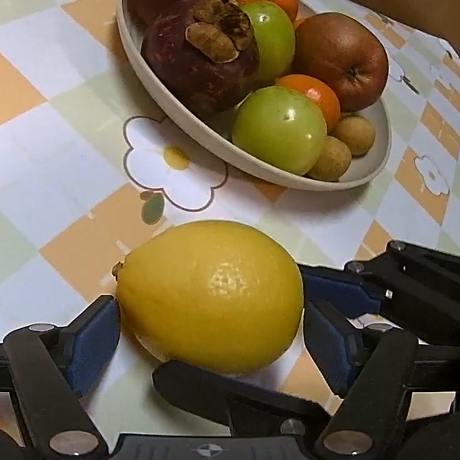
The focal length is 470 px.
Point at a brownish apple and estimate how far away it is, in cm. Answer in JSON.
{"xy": [342, 61], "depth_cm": 24.0}
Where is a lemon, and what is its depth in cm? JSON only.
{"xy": [211, 295], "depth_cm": 12.5}
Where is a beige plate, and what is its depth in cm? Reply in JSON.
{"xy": [201, 134], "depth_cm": 19.3}
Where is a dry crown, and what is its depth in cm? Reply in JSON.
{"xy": [213, 40], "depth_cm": 17.9}
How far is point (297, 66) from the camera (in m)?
0.253
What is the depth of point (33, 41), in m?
0.201
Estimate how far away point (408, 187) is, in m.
0.297
